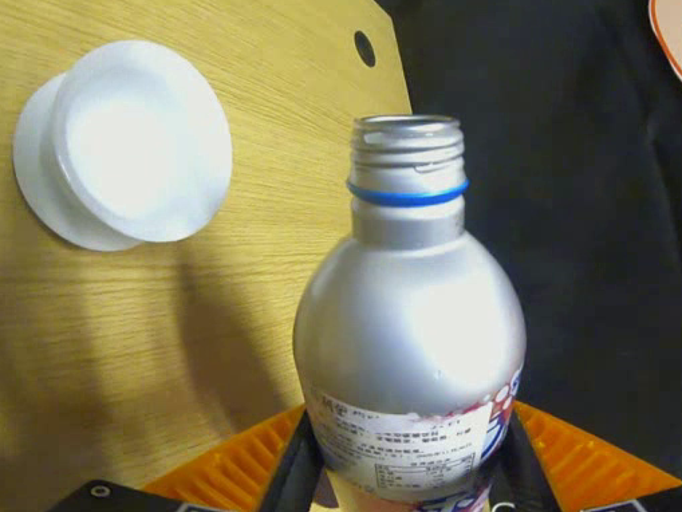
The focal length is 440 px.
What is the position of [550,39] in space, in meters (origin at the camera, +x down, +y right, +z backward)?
(-0.277, 0.230, -0.386)

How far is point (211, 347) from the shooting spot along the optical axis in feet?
0.754

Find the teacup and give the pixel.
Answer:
[134,142]

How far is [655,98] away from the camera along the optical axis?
32.3 cm

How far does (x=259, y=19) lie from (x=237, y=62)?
0.211ft

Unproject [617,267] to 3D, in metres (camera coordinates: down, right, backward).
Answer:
(0.019, 0.280, -0.375)

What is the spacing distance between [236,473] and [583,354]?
1.396 feet

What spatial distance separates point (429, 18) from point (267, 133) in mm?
344

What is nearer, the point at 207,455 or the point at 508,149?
the point at 207,455

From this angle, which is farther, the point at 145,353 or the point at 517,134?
the point at 517,134

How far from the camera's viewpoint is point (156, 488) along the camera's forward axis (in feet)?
0.294

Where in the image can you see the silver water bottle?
(409, 316)

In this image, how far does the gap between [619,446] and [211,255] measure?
1.599ft

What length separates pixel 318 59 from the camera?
364mm

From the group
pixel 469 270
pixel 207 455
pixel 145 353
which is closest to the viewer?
pixel 469 270

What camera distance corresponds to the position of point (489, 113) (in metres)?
0.454

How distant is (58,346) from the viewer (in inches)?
6.33

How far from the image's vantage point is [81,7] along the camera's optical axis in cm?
17.7

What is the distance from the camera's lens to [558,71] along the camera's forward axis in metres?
0.390
